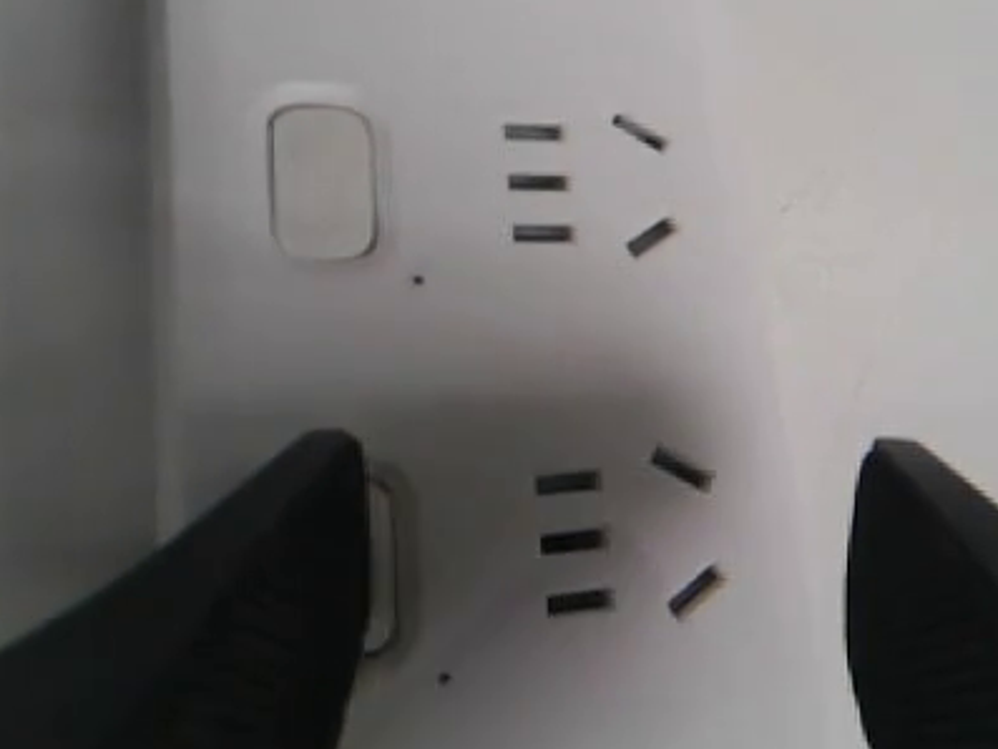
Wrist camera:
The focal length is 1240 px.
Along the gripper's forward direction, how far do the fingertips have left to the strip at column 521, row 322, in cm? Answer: Approximately 3.3 cm
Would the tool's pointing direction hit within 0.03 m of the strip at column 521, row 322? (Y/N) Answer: Y
